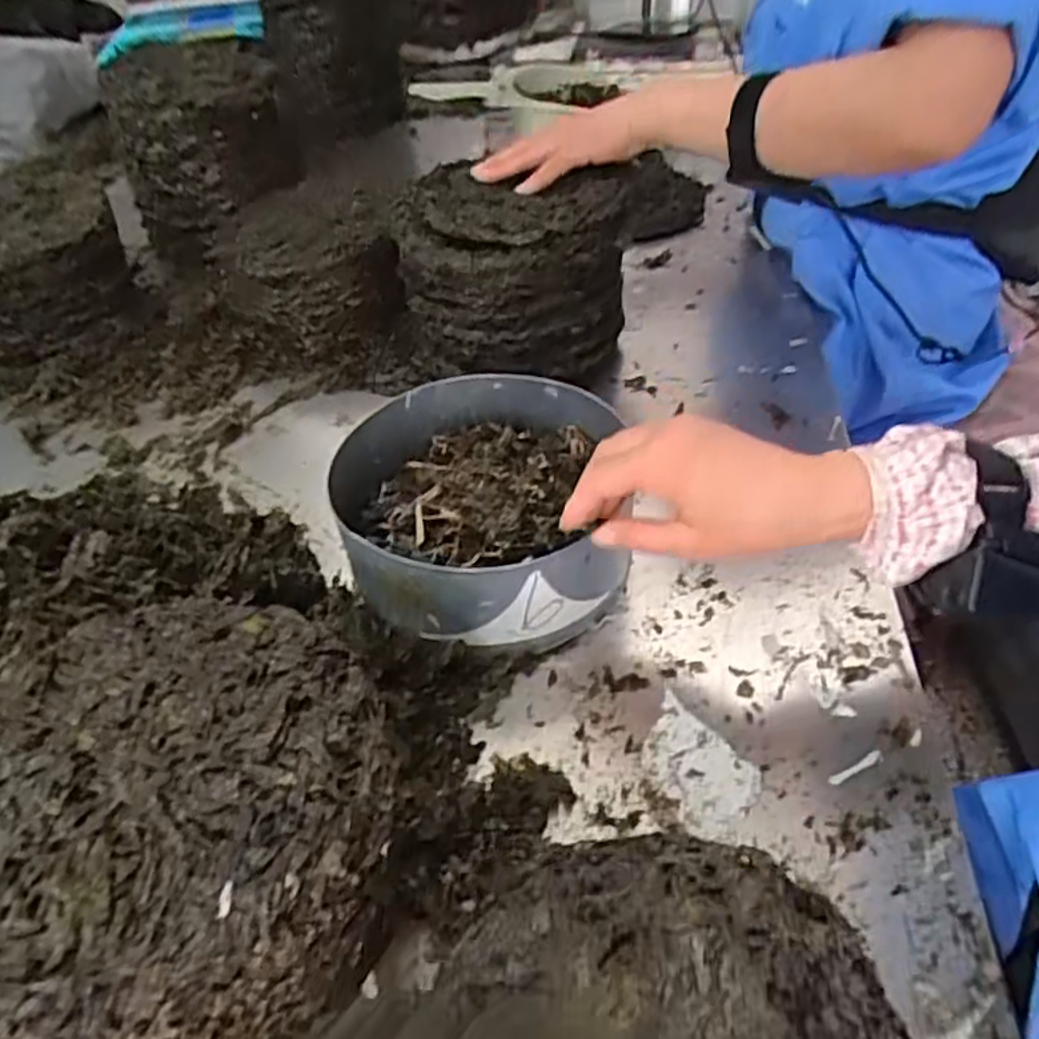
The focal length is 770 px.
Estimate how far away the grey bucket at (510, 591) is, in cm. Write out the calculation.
Endpoints: (346, 553), (631, 555)
Real span ≈ 19.9 cm
Span in the image = sqrt((631 - 346)^2 + (555 - 553)^2) = 285 px
Distance from the camera = focal length * real span / span in the image = 770 * 19.9 / 285 = 53.8 cm
